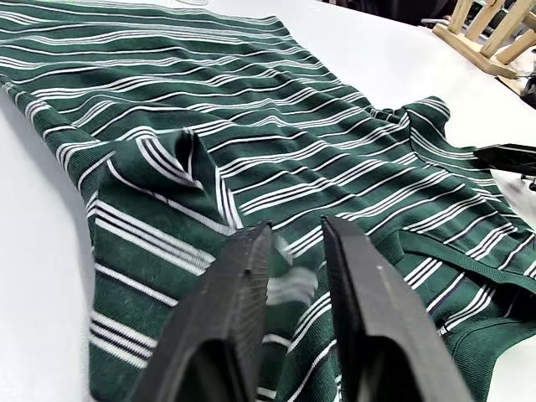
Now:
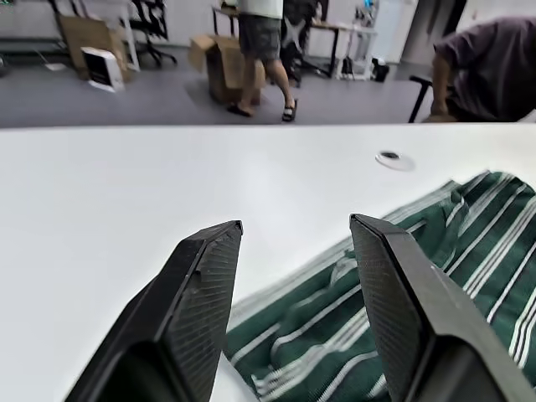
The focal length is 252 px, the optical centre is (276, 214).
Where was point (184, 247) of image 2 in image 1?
on the gripper
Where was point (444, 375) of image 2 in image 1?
on the gripper
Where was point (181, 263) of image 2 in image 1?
on the gripper
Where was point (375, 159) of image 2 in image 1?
out of view
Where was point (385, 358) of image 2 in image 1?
on the gripper
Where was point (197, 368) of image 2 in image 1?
on the gripper
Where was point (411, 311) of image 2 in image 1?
on the gripper
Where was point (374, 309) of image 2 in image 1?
on the gripper
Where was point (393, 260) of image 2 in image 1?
on the gripper
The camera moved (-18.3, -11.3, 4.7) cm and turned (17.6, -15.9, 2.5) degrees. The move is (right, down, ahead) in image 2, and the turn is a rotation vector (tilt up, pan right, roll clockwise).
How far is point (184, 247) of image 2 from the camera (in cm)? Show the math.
Match in image 1: it moves with the camera, so can't triangulate
Depth ≈ 7.2 cm
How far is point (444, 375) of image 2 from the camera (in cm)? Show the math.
Match in image 1: it moves with the camera, so can't triangulate
Depth ≈ 5.3 cm
